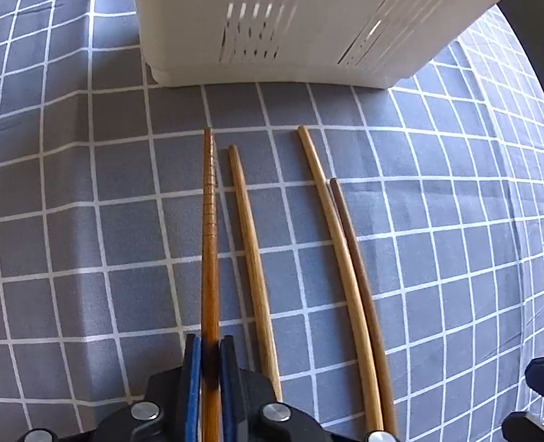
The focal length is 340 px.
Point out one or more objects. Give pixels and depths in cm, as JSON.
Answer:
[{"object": "pale chopstick", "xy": [254, 267], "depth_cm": 13.6}]

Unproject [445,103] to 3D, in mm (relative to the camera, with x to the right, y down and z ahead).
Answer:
(114, -77, 190)

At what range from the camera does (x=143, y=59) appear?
0.14 m

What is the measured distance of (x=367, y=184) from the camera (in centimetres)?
16.0

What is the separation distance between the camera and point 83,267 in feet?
0.39

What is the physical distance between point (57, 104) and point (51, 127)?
0.49 inches

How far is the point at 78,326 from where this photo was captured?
11.5 centimetres

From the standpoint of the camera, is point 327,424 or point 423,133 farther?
point 423,133

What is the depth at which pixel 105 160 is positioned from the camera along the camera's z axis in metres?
0.13

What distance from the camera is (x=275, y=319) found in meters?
0.14

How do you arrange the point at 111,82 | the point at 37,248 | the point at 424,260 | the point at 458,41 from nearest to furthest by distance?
the point at 37,248 < the point at 111,82 < the point at 424,260 < the point at 458,41

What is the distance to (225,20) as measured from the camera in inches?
4.13

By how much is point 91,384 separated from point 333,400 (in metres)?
0.11

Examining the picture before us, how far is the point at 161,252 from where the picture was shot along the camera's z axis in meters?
0.13

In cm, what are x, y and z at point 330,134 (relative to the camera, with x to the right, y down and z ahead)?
(2.9, -4.2, 16.0)

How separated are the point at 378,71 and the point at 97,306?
17.0 cm

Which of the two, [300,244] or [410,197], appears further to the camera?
[410,197]

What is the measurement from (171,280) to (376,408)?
0.365 feet
